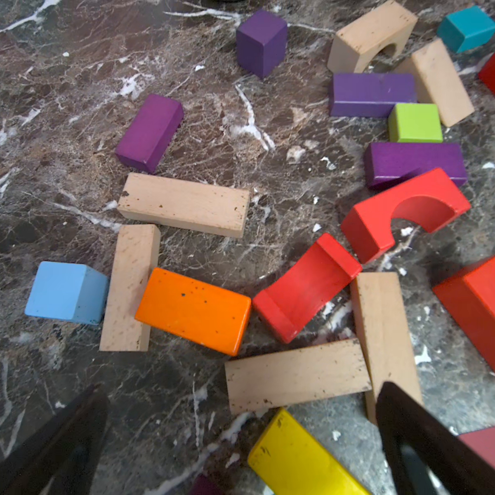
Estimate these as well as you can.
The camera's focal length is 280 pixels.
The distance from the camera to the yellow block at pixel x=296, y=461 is 5.3 inches.
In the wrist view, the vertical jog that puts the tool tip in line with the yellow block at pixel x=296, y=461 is 2.5 inches down.
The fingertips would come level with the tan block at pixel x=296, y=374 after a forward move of 1.6 inches.
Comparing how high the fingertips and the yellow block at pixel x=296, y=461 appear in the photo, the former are higher.
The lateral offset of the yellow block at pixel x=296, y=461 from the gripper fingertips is 1.1 inches right.
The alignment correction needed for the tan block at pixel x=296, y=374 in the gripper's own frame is 1.2 inches right and 1.6 inches down.
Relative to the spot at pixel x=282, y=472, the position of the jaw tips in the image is higher.
